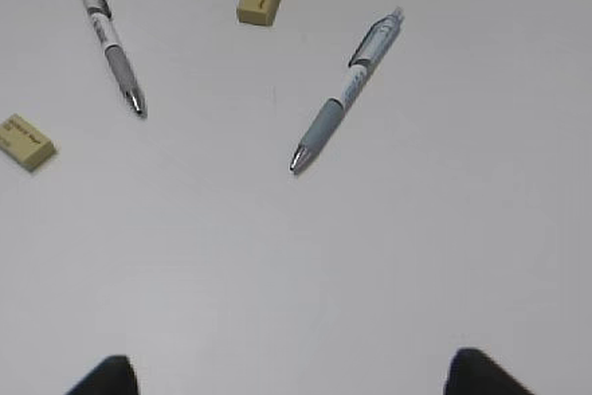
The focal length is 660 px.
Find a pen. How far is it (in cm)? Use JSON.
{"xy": [383, 34], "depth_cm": 42.5}
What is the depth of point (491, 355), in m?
0.334
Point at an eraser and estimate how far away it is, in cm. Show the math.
Location: (16, 136)
Edge pixels: (1, 125), (44, 159)
Span in pixels = √((44 - 1)² + (159 - 125)²) = 55 px
Real span ≈ 3.3 cm
Depth = focal length · real span / span in pixels = 660 · 3.3 / 55 = 39.6 cm
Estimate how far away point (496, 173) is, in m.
0.384
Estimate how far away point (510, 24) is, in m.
0.436
